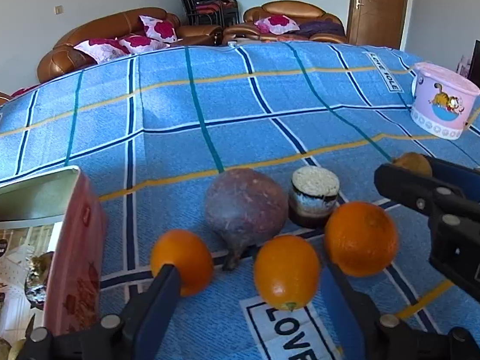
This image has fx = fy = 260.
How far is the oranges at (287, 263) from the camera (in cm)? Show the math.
True span ≈ 3.8 cm
Edge pixels: (281, 309), (291, 235)
Span in pixels = √((291 - 281)² + (309 - 235)²) = 75 px
Depth = focal length · true span / span in pixels = 260 · 3.8 / 75 = 13.2 cm
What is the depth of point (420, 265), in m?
0.15
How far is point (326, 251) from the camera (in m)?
0.15
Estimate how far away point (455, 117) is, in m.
0.26
